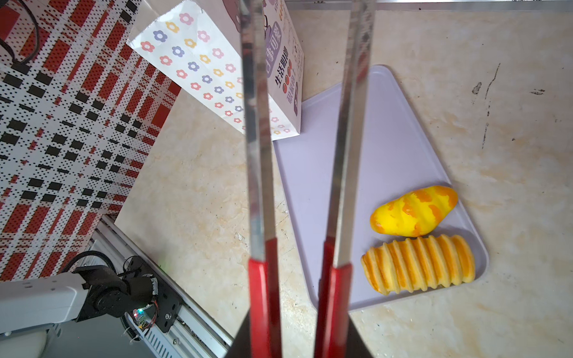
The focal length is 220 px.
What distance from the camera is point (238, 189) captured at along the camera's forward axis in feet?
1.633

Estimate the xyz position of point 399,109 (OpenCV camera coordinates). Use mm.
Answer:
(210, -120, 387)

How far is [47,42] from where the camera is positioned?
1.611 feet

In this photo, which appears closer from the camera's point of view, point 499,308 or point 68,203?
point 499,308

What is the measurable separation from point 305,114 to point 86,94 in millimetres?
562

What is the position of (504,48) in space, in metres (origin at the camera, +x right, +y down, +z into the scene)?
(0.368, -0.206, 0.341)

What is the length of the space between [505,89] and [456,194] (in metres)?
0.191

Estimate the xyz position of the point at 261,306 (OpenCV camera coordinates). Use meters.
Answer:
(-0.006, 0.031, 0.057)

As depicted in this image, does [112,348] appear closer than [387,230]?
No

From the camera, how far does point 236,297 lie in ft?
1.430

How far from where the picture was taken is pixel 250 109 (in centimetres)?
5.5

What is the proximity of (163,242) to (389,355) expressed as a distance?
0.526 m

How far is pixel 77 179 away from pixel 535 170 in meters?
0.973

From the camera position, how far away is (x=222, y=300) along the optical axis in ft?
1.464

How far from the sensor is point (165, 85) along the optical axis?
0.712m

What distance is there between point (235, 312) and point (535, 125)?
580 millimetres

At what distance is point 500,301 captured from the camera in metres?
0.274

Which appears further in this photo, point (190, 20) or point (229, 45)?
point (229, 45)

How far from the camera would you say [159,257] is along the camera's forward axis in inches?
21.51

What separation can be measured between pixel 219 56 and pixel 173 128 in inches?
17.30

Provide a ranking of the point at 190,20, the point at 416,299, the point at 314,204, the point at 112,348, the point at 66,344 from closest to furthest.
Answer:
the point at 190,20 < the point at 416,299 < the point at 314,204 < the point at 112,348 < the point at 66,344

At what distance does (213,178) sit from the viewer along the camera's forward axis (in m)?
0.537

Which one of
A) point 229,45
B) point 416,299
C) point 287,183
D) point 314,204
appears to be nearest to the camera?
point 229,45
